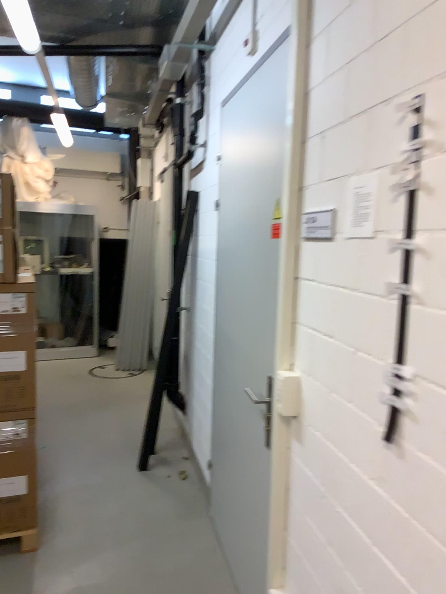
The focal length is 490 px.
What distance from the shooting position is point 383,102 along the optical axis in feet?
3.73

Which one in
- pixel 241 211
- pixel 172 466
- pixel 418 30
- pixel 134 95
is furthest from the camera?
pixel 134 95

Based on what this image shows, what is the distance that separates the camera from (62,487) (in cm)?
311

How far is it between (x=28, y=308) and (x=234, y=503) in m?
1.37

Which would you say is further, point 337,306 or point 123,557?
point 123,557

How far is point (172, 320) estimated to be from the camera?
342 cm

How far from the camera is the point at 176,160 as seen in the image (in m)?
3.94

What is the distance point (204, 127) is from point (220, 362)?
1490 mm

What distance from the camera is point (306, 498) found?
5.09 ft

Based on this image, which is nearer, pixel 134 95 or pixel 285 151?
pixel 285 151

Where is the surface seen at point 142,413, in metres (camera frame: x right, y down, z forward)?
(-0.73, 1.11, 4.49)

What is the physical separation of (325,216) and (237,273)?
0.92 metres

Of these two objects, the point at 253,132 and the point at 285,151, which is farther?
the point at 253,132

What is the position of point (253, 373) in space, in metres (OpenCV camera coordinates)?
(0.13, 0.35, 2.07)

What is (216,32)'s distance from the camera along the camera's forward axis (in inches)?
105

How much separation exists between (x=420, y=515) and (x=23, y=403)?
1973 millimetres

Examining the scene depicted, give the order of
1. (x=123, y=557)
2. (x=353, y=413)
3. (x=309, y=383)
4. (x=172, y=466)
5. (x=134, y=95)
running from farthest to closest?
(x=134, y=95) → (x=172, y=466) → (x=123, y=557) → (x=309, y=383) → (x=353, y=413)

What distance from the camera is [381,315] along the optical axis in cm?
115

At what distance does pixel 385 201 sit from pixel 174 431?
320 centimetres

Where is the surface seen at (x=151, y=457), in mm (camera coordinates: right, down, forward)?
(-509, 1195, 3539)

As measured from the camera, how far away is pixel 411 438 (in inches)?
40.6

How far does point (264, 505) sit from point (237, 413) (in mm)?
499

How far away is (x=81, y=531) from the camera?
8.75ft
